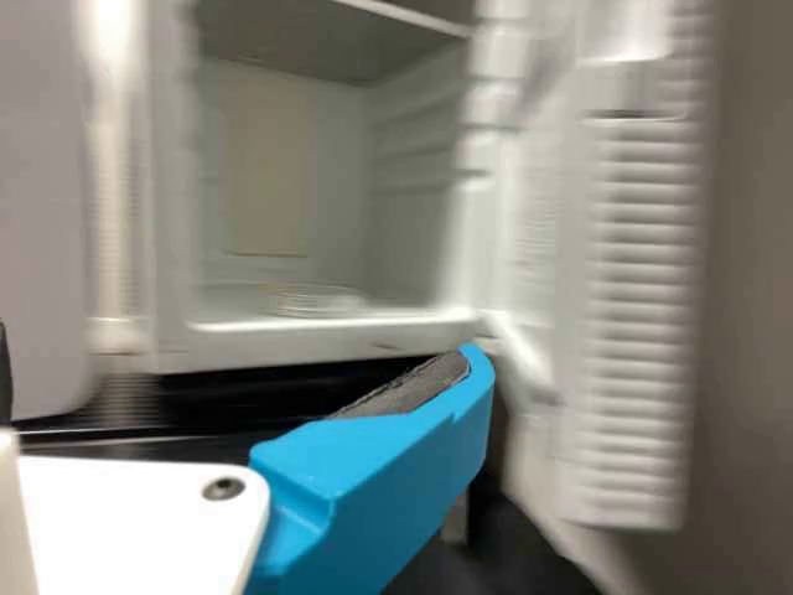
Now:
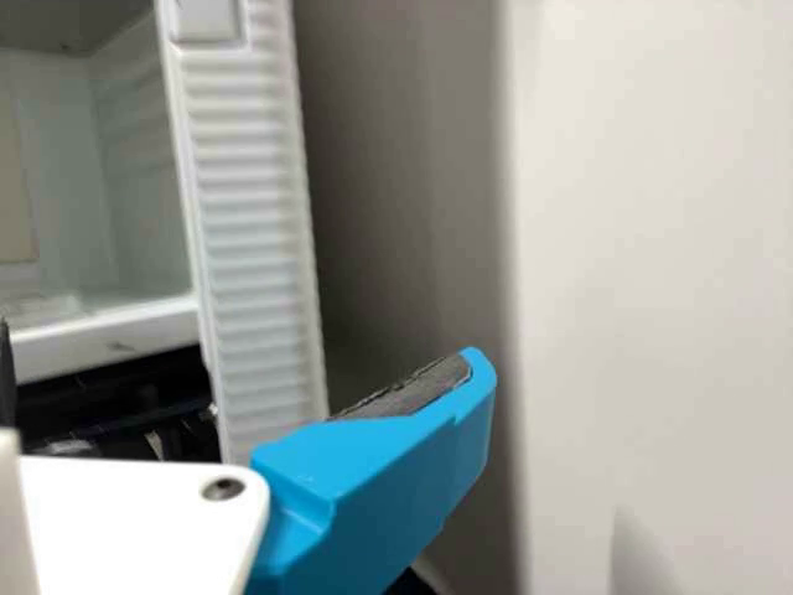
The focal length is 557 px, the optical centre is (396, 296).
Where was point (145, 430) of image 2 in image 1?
hidden
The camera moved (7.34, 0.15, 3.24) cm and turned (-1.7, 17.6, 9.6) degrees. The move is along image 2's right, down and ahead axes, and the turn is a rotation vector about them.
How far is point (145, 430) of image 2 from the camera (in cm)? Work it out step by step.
In image 1: hidden, so can't triangulate
Depth by eye: about 45.2 cm
